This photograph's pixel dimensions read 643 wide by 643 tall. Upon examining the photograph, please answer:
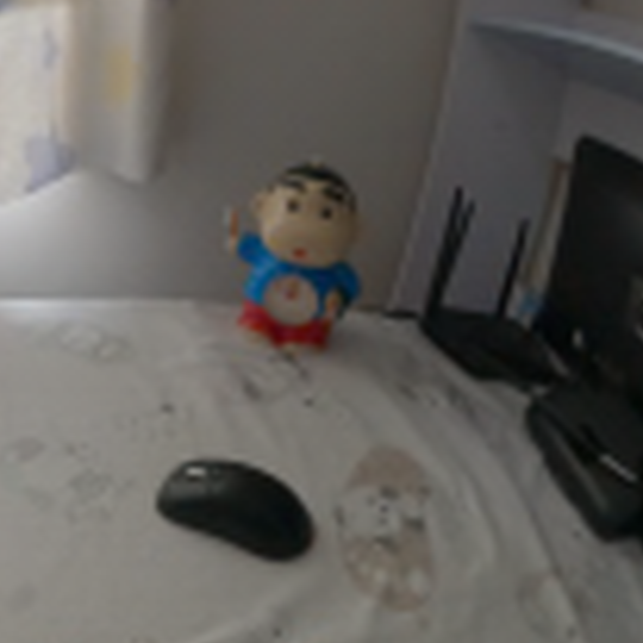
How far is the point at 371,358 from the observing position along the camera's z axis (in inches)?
27.89

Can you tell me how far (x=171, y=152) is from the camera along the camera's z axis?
0.85 m

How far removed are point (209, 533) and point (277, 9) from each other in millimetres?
790

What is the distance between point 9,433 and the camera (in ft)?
1.37

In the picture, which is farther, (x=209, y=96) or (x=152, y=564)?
(x=209, y=96)

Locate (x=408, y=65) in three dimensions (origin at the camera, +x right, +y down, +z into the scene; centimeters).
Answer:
(18.0, -46.1, 88.6)

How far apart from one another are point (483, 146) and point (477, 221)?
5.88 inches

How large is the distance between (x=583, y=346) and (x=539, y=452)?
0.17 m

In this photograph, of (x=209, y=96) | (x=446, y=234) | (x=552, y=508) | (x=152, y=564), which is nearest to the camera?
(x=152, y=564)

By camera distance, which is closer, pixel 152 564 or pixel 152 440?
pixel 152 564

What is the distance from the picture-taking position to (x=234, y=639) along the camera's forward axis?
0.31m

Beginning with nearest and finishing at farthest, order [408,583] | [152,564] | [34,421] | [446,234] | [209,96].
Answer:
1. [152,564]
2. [408,583]
3. [34,421]
4. [446,234]
5. [209,96]

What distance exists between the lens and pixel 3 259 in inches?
32.65

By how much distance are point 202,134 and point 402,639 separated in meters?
0.78

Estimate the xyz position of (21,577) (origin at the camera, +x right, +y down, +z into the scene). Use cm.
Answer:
(-19.9, 16.8, 29.8)

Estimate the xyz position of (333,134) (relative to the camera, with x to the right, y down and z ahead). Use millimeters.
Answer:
(37, -326, 912)

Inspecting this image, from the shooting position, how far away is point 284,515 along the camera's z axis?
39.4cm

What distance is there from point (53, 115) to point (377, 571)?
71.7 cm

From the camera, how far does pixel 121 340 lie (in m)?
0.60

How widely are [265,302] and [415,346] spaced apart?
0.807ft

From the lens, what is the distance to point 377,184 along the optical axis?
0.97 meters

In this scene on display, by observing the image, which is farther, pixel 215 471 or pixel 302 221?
pixel 302 221

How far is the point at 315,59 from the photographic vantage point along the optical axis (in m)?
0.84
